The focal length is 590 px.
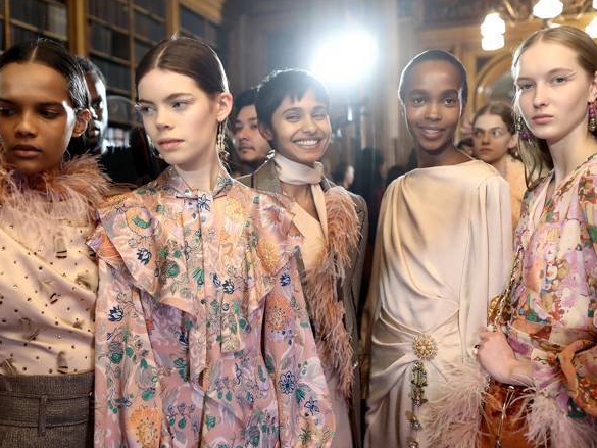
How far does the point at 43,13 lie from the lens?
14.4ft

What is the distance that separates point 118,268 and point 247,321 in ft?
1.00

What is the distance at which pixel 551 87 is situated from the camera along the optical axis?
1.29 metres

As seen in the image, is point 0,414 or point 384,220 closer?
point 0,414

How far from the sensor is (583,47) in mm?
1284

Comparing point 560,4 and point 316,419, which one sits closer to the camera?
point 316,419

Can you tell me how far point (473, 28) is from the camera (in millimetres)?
7735

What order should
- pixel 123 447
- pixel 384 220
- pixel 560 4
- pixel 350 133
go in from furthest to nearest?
pixel 350 133, pixel 560 4, pixel 384 220, pixel 123 447

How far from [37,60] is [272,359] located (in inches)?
33.7

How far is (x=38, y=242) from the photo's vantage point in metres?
1.23

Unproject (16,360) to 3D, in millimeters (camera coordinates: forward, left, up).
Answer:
(1217, 597, -290)

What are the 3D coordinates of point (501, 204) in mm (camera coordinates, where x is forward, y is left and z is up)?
(1726, -591, 56)

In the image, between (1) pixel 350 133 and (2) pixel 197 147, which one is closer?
(2) pixel 197 147

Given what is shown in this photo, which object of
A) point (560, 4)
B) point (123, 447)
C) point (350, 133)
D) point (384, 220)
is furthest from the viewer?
point (350, 133)

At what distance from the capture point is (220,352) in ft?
4.16

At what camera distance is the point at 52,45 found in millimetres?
1354

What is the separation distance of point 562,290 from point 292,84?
969 mm

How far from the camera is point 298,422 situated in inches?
52.6

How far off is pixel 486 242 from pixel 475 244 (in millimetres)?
32

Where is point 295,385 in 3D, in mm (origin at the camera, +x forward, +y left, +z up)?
(1353, 8, -375)

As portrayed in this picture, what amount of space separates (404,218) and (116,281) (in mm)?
963

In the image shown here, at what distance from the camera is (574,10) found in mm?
6792

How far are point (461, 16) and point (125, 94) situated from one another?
4.57 m
